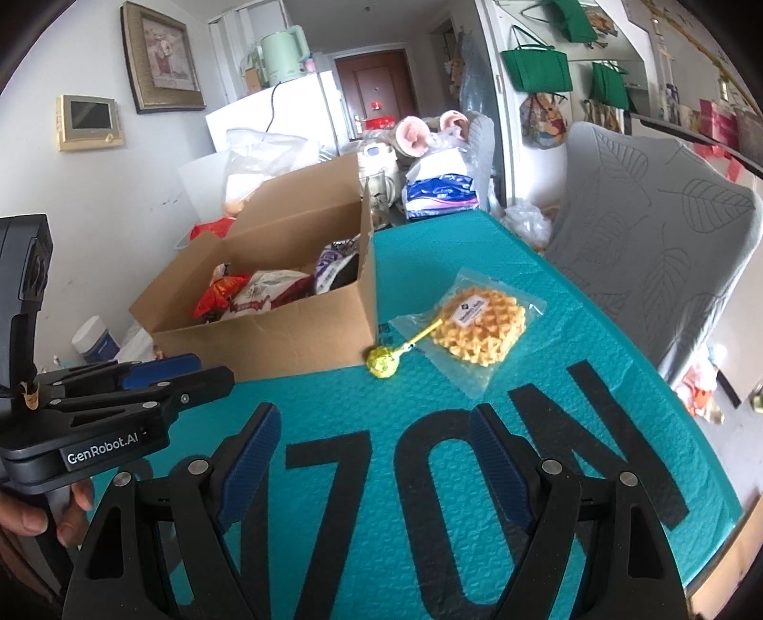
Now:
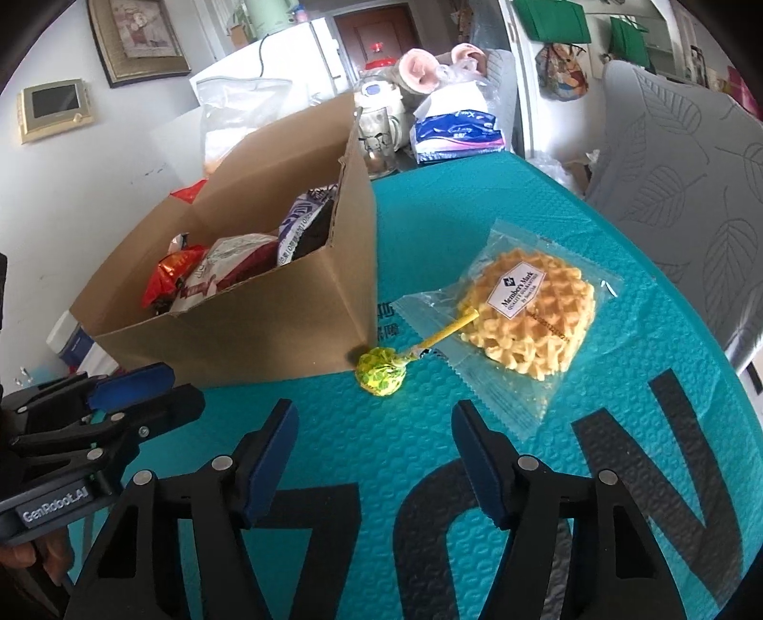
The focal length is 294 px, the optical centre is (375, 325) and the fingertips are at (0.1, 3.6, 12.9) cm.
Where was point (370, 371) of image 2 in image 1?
[377, 358]
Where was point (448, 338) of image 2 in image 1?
[424, 340]
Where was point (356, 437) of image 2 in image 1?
[366, 403]
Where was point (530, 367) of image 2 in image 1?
[478, 358]
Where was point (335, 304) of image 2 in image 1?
[357, 321]
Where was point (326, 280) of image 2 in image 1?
[354, 305]
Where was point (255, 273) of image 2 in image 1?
[298, 297]
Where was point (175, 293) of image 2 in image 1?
[226, 307]
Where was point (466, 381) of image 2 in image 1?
[438, 368]
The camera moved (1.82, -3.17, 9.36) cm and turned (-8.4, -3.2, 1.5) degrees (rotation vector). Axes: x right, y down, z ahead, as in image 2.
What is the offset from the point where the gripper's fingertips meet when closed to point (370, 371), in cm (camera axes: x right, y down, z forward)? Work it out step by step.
Same point in image 1: (377, 358)
Lens distortion: small
Corrected for the turn = (377, 358) rotated by (8.4, 3.2, -1.5) degrees = (394, 314)
Parallax in y = 314 − 371 = -57 px
Pixels from centre = 314 − 325 = -11 px
Depth = (focal length × move down − pixels from centre × move ahead) / parallax = (294 × (-3.17) − (-11) × 9.36) / (-57) = (-931.98 − (-102.96)) / (-57) = -829.02 / (-57) = 14.5 cm
Right of the camera = (x − centre x) × depth / focal length = (370 − 375) × 14.5 / 294 = -0.2 cm
Down from the camera = (y − centre y) × depth / focal length = (371 − 325) × 14.5 / 294 = 2.3 cm
Offset = (right, down, depth) − fingertips = (-0.2, 2.3, 14.5) − (0.1, 3.6, 12.9) = (-0.3, -1.3, 1.6) cm
Between the fingers? no
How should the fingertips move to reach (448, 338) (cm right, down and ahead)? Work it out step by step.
Same point in image 1: (424, 340)
Lens distortion: small
Corrected for the turn = (424, 340) rotated by (8.4, 3.2, -1.5) degrees = (441, 295)
Parallax in y = 295 − 338 = -43 px
Pixels from centre = 295 − 325 = -30 px
Depth = (focal length × move down − pixels from centre × move ahead) / parallax = (294 × (-3.17) − (-30) × 9.36) / (-43) = (-931.98 − (-280.8)) / (-43) = -651.18 / (-43) = 15.1 cm
Right of the camera = (x − centre x) × depth / focal length = (448 − 375) × 15.1 / 294 = 3.7 cm
Down from the camera = (y − centre y) × depth / focal length = (338 − 325) × 15.1 / 294 = 0.7 cm
Offset = (right, down, depth) − fingertips = (3.7, 0.7, 15.1) − (0.1, 3.6, 12.9) = (3.6, -2.9, 2.2) cm
Between the fingers? no
